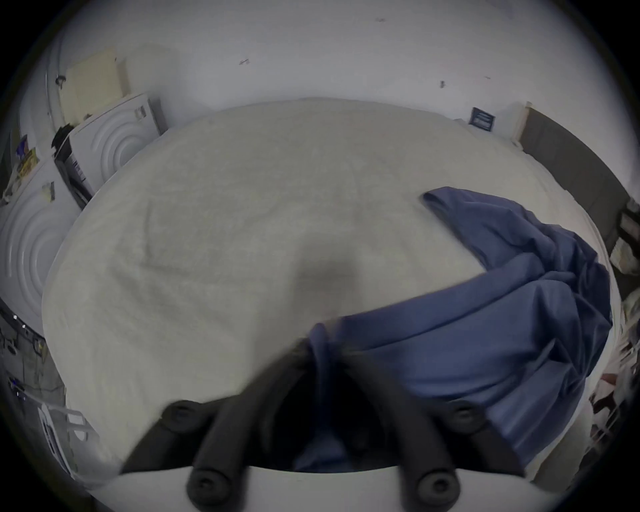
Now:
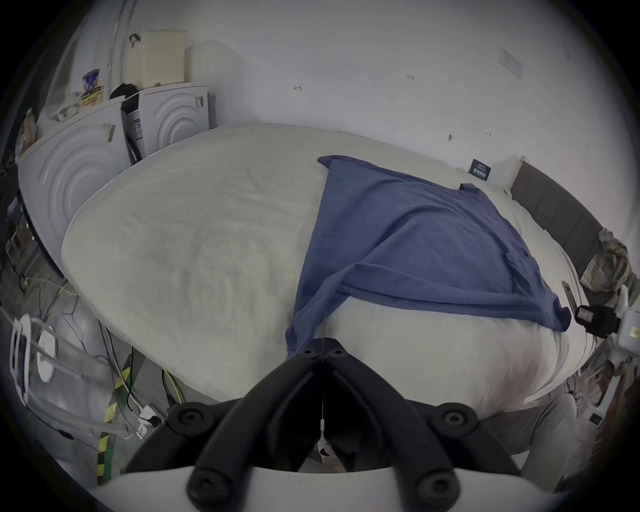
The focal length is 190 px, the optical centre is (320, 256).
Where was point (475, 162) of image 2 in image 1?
[476, 111]
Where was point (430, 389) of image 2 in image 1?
out of view
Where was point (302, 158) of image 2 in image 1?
[227, 156]
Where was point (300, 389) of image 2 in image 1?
on the gripper
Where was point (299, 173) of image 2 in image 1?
[209, 193]
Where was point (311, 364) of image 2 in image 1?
on the gripper
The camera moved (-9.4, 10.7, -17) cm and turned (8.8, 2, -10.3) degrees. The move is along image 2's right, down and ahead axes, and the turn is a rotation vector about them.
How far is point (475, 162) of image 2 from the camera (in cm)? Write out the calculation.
Match in image 1: (476, 111)
Lens distortion: too large to triangulate
Estimated depth: about 90.0 cm
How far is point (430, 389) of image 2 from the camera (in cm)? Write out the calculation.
Match in image 1: out of view, so can't triangulate
Estimated depth: about 13.5 cm
